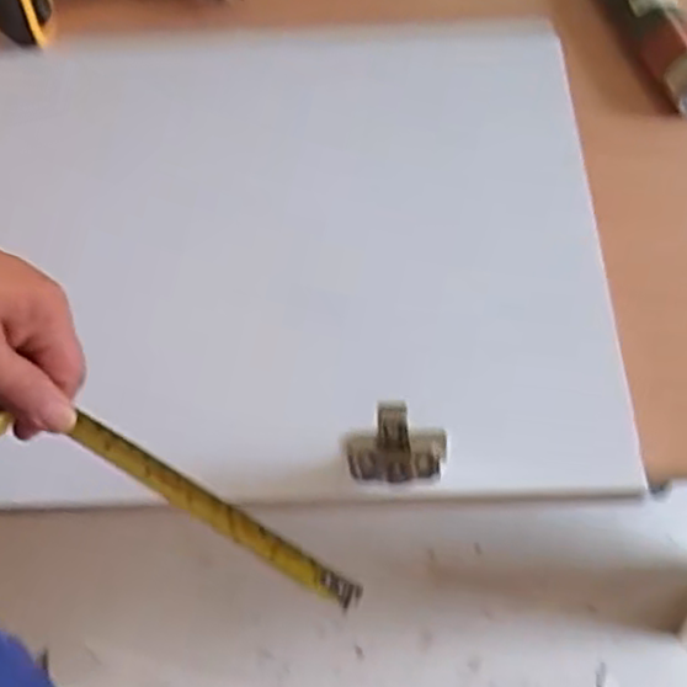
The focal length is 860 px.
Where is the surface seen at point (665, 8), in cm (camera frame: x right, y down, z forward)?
(29.5, -30.7, 76.6)

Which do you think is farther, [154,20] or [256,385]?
[256,385]

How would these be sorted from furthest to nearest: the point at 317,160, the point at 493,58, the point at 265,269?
the point at 265,269
the point at 317,160
the point at 493,58

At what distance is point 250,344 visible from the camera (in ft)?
3.380

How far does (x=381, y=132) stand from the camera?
85.3cm

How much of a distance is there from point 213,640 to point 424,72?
0.850 meters

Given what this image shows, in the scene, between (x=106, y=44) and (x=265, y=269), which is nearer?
(x=106, y=44)

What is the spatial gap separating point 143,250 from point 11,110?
190 mm

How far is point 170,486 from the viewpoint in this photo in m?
0.442

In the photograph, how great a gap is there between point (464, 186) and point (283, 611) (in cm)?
70.3

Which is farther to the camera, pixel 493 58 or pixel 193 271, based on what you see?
pixel 193 271

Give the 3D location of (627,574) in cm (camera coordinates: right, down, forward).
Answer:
(41.3, 33.5, 121.2)

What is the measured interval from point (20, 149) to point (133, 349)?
0.833 feet

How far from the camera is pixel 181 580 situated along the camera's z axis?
1288 mm

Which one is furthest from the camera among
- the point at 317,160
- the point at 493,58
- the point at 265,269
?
the point at 265,269

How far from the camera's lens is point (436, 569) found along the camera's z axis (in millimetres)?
1269

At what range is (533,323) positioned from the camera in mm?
926

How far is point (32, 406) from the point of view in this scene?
0.434 m

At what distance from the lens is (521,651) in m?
1.210

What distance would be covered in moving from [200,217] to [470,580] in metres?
0.673

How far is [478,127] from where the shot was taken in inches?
32.58

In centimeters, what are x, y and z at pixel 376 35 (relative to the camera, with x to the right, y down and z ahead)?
(3.3, -29.9, 83.6)

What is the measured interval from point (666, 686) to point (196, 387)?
2.498ft
